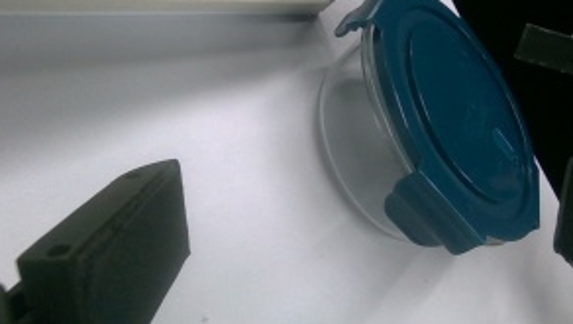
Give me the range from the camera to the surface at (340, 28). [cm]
21.5 centimeters from the camera.
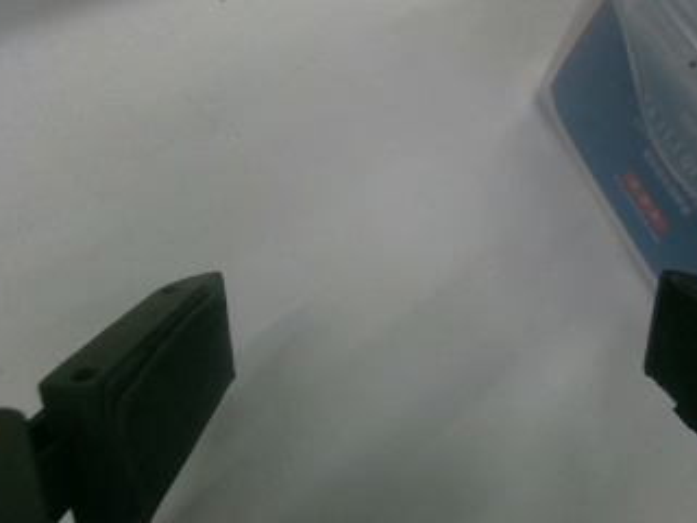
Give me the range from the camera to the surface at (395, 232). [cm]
13.6 centimeters from the camera.
